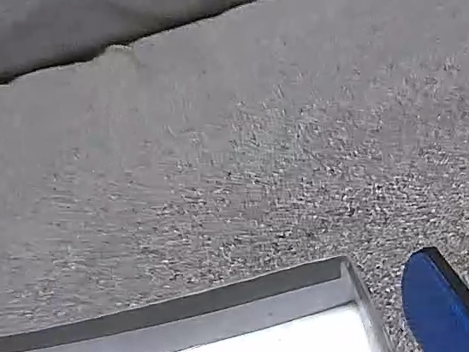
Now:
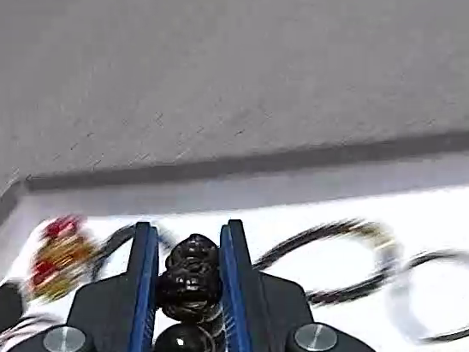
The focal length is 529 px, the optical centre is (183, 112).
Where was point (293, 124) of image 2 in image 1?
[142, 261]
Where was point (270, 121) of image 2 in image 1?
[120, 259]
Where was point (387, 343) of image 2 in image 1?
out of view
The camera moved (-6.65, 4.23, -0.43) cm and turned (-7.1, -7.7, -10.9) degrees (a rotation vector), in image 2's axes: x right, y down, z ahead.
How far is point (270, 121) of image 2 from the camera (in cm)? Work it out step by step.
In image 1: (120, 259)
Lens distortion: too large to triangulate
Depth ~ 34.6 cm
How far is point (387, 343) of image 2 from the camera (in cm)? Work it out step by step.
In image 1: out of view, so can't triangulate
Depth ~ 18.7 cm
